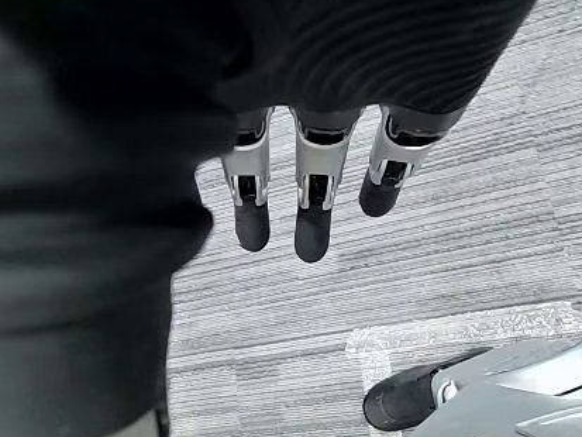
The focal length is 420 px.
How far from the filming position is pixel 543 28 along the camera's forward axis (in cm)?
52.9

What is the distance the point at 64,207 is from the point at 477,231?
53.5 centimetres

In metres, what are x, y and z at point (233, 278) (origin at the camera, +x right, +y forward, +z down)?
(-0.086, 0.622, 0.089)

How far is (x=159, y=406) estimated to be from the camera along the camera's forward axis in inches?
2.46

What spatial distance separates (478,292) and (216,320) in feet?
1.184

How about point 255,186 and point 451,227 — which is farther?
point 451,227

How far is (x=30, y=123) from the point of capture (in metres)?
0.037

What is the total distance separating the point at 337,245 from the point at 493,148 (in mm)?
220

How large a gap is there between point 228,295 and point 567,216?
0.440 metres

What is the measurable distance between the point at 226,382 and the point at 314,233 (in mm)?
496

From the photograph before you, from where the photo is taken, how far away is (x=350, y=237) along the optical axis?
0.569 meters

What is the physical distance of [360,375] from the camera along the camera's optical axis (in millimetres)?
538

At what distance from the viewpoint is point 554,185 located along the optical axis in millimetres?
498

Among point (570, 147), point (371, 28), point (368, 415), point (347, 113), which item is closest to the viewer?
point (371, 28)

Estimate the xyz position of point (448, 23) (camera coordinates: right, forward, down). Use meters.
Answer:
(0.022, 0.064, -0.027)

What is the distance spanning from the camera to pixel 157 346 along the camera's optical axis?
0.195 ft

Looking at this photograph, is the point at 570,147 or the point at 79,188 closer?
the point at 79,188

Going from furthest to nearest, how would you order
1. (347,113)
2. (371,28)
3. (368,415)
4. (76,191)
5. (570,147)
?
(570,147) > (368,415) > (347,113) > (371,28) > (76,191)

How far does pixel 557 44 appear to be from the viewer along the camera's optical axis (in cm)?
52.1

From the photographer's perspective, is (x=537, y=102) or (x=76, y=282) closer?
(x=76, y=282)

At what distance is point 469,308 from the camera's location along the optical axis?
506 millimetres

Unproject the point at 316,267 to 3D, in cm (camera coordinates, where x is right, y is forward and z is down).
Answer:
(3.5, 58.0, 6.7)
